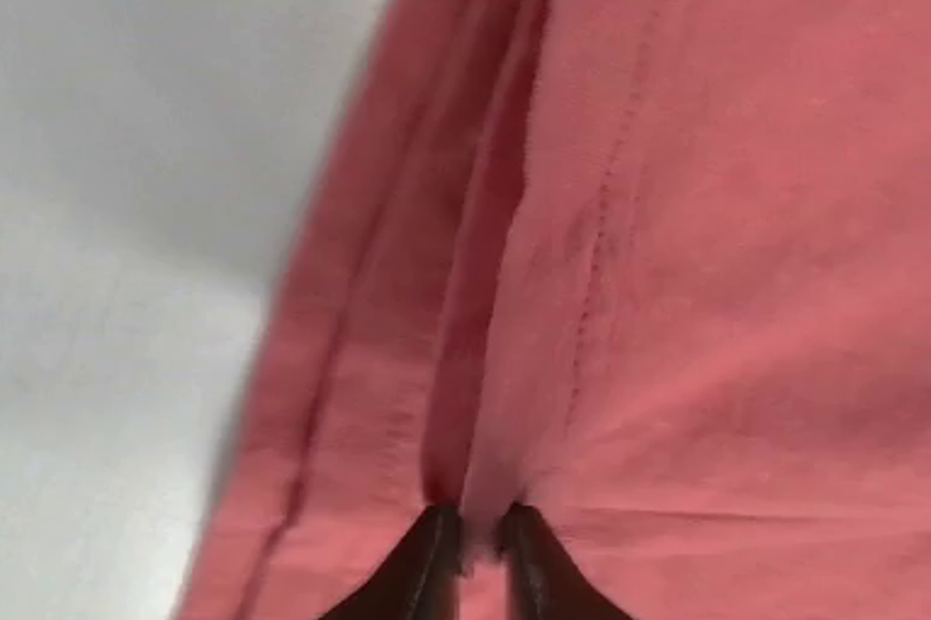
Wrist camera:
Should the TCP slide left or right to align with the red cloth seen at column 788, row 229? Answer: right
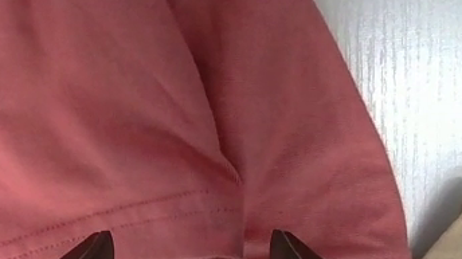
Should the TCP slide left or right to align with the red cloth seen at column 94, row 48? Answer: left
